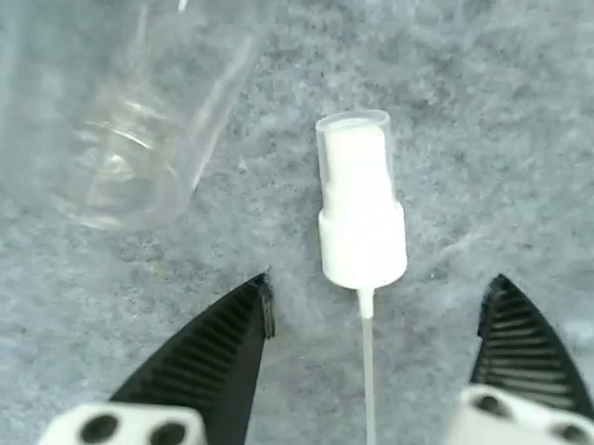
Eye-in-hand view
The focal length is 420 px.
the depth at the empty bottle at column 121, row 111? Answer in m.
0.115 m

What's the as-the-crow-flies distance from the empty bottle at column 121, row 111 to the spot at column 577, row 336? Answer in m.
0.156 m

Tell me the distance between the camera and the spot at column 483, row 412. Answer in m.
0.072 m

